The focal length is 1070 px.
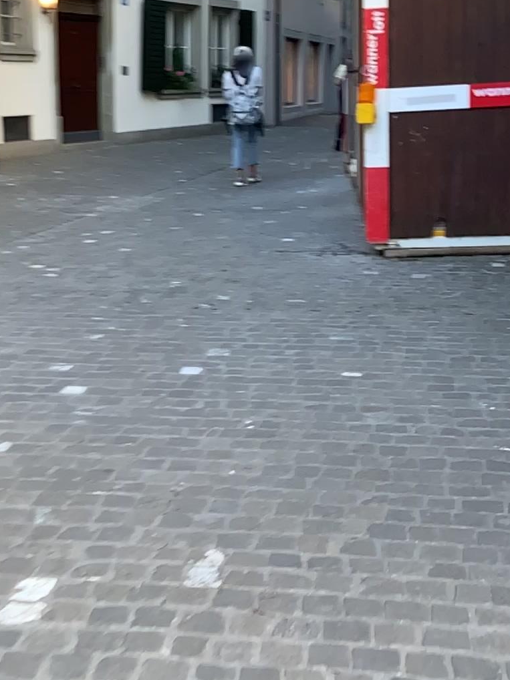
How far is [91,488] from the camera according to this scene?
3.20 meters

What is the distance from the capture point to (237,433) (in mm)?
3691

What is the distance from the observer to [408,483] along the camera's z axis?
10.5 ft

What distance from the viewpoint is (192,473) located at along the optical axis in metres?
3.32

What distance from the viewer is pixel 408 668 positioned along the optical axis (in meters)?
2.21

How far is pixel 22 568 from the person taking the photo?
2657 mm

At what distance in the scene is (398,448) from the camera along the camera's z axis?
11.4 feet

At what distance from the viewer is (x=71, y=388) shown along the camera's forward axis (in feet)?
14.1
